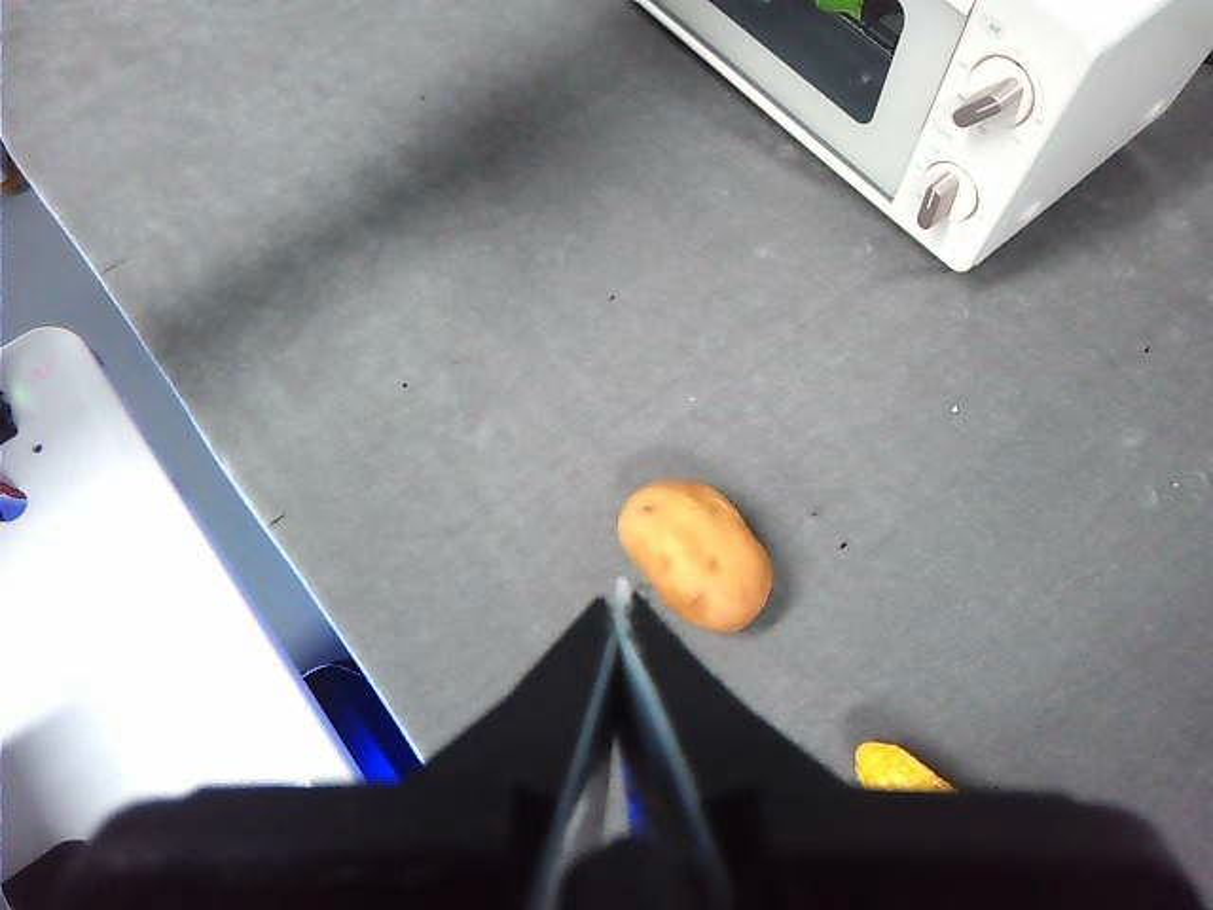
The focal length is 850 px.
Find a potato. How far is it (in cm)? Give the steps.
Location: (688, 539)
Endpoints: (648, 484), (749, 621)
Size in pixels = √((749 − 648)² + (621 − 484)²) = 170 px
Actual size ≈ 8.9 cm
Distance from the camera = focal length × actual size ÷ size in pixels = 850 × 8.9 ÷ 170 = 44.5 cm
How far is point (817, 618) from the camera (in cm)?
47.7
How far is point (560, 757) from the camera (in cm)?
8.4
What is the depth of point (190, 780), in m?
0.440
